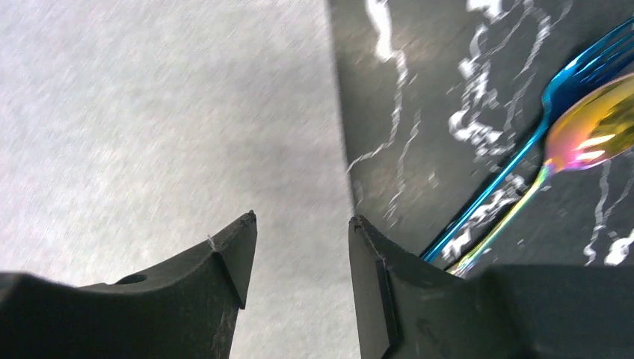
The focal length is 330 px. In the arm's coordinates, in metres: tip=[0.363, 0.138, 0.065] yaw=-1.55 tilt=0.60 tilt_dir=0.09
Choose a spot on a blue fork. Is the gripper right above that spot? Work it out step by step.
Blue fork: at (595, 66)
Where the gripper would land: (307, 188)
Gap right in the picture ~ 0.158 m
Gap up in the picture ~ 0.072 m
Picture right, in the arm's axes = (cos(yaw), sin(yaw)) = (cos(-1.55), sin(-1.55)) = (0.021, -1.000)
Picture up, in the arm's axes = (-sin(yaw), cos(yaw)) = (1.000, 0.021)
Move = gap right * picture right + gap up * picture up = 0.158 * (0.021, -1.000) + 0.072 * (1.000, 0.021) = (0.075, -0.156) m
Goal = tip + move = (0.363, 0.138) + (0.075, -0.156) = (0.438, -0.018) m
Distance to move = sqrt(0.075**2 + (-0.156)**2) = 0.173 m
Lined up (within 0.02 m)? 0.173 >= 0.02, so no
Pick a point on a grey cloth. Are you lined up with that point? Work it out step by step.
Grey cloth: at (170, 131)
Where the gripper would land: (307, 188)
Gap right in the picture ~ -0.080 m
Gap up in the picture ~ 0.036 m
Picture right, in the arm's axes = (cos(yaw), sin(yaw)) = (cos(-1.55), sin(-1.55)) = (0.021, -1.000)
Picture up, in the arm's axes = (-sin(yaw), cos(yaw)) = (1.000, 0.021)
Move = gap right * picture right + gap up * picture up = -0.080 * (0.021, -1.000) + 0.036 * (1.000, 0.021) = (0.034, 0.081) m
Goal = tip + move = (0.363, 0.138) + (0.034, 0.081) = (0.397, 0.219) m
Distance to move = sqrt(0.034**2 + 0.081**2) = 0.088 m
Lined up (within 0.02 m)? 0.088 >= 0.02, so no
